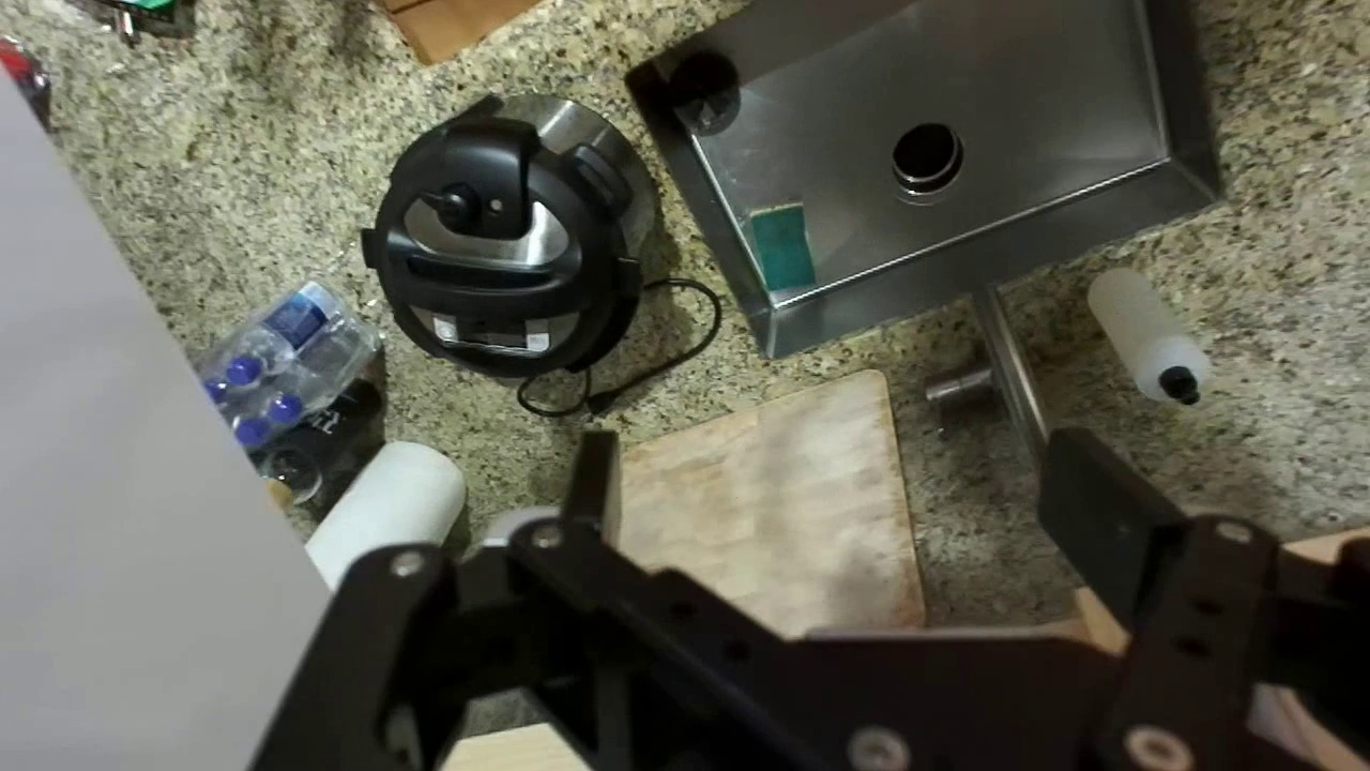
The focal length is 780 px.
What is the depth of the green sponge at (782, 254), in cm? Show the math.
Actual size ≈ 11.5 cm
Opposite edges: (774, 207), (789, 288)
Apparent size = √((789 - 774)² + (288 - 207)²) = 82 px
Distance = focal length · actual size / apparent size = 780 · 11.5 / 82 = 109.4 cm
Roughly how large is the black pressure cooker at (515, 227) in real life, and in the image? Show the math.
Actual size ≈ 28.5 cm
Opposite edges: (464, 365), (564, 100)
Apparent size = √((564 - 464)² + (365 - 100)²) = 283 px
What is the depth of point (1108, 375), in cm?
90.5
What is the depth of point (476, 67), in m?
0.84
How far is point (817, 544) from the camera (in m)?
0.81
